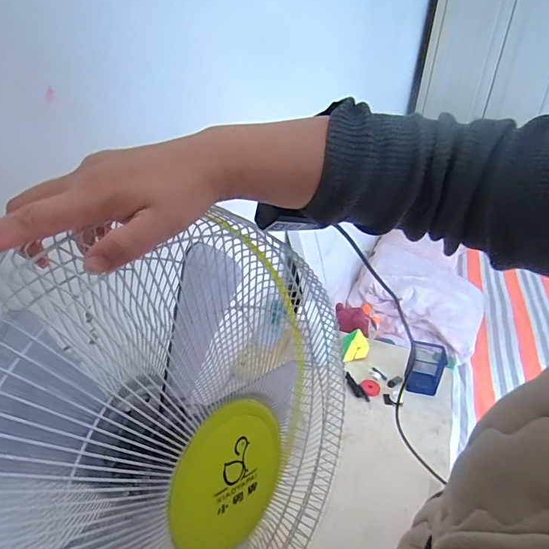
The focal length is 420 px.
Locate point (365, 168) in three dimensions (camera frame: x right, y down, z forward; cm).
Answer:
(7.1, -8.2, 32.8)

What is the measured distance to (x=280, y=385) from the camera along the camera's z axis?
52.6 cm

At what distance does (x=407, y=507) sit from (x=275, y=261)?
0.555 m

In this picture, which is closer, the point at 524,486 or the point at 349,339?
the point at 524,486

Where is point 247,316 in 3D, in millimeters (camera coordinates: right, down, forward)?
(-32, 49, 486)

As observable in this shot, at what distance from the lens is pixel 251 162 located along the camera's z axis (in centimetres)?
30.1

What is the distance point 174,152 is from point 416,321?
136.6 cm

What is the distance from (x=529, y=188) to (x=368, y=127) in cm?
12.3

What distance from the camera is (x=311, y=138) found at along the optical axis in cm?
32.0

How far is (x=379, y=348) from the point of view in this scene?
3.659ft

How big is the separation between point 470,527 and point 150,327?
0.977ft

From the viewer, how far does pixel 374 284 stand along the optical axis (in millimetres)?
1552

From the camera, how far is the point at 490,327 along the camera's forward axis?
155.4 centimetres

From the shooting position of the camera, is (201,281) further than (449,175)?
Yes

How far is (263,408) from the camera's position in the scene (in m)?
0.367

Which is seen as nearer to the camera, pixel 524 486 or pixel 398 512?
pixel 524 486

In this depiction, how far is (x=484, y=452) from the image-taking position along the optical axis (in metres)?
0.267

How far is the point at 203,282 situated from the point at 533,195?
0.293 meters

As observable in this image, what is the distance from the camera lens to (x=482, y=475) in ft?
0.850

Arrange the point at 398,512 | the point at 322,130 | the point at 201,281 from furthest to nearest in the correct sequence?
1. the point at 398,512
2. the point at 201,281
3. the point at 322,130

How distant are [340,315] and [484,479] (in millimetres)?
946

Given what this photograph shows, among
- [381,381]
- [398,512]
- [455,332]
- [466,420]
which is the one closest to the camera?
[398,512]

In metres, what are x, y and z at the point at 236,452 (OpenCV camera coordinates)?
(-0.032, 0.146, 0.340)
